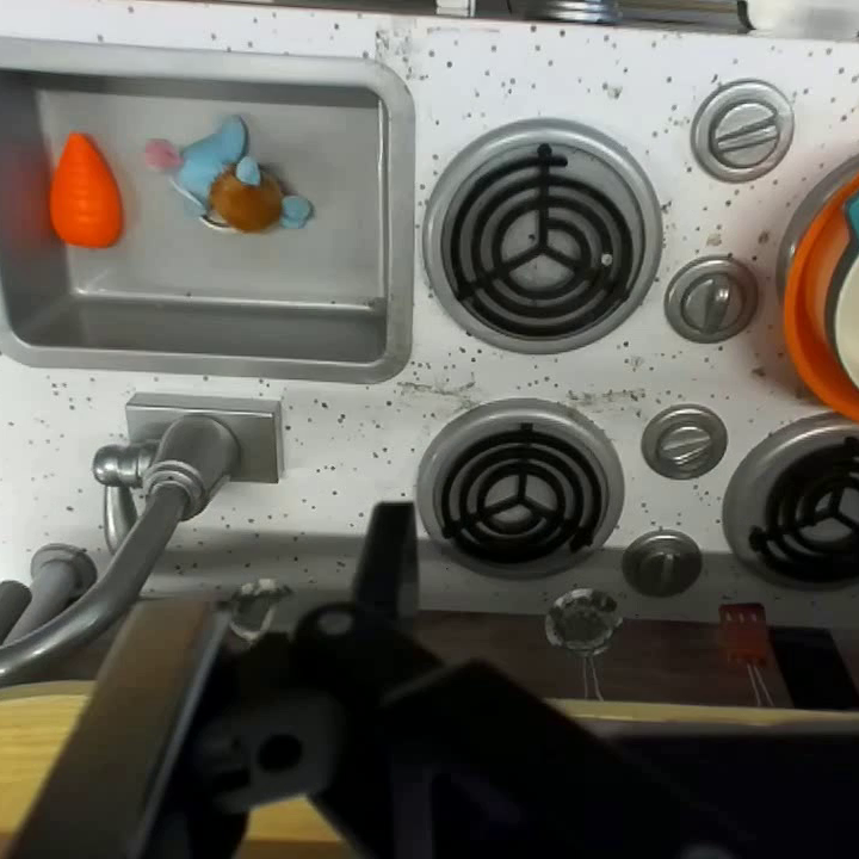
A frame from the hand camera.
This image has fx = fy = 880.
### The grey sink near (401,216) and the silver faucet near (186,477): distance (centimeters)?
19.0 cm

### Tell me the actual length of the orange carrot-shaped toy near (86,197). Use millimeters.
68 mm

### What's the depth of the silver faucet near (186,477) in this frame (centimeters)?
48.9 cm

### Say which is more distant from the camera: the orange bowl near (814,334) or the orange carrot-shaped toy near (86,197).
The orange carrot-shaped toy

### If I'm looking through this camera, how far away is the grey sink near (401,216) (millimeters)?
495 mm

